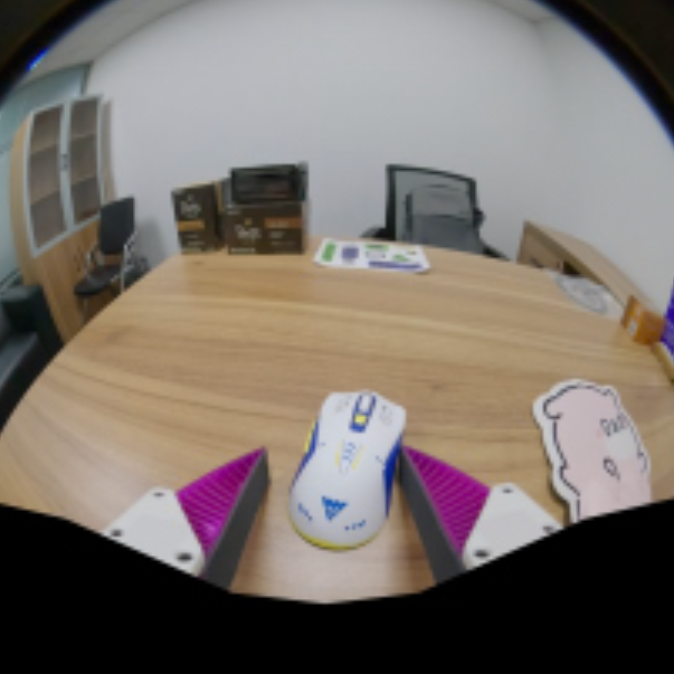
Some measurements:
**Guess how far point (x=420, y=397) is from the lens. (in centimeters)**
25.4 centimeters

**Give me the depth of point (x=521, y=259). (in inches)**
48.5 inches

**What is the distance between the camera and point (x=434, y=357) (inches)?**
11.8 inches

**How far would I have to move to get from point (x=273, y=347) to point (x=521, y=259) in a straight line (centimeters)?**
142.1 centimeters

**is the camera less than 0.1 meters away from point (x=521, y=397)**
No

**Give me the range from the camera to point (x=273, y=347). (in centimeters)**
30.7 centimeters

